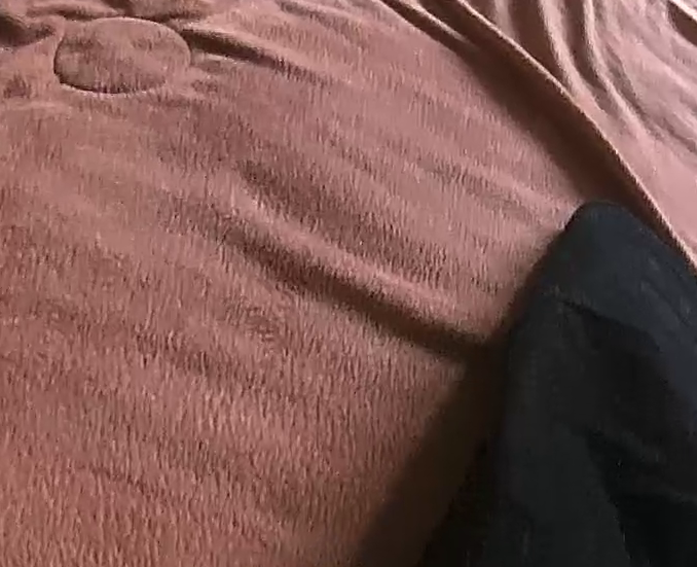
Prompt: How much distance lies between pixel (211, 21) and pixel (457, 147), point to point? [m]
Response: 0.125 metres or so.

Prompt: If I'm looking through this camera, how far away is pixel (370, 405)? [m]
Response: The depth is 0.190 metres.

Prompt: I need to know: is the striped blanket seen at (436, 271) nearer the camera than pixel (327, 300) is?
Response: I don't see any striped blanket in this image.

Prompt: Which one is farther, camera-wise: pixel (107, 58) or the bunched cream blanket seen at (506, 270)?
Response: I'd need a view that shows the bunched cream blanket, and this one doesn't.

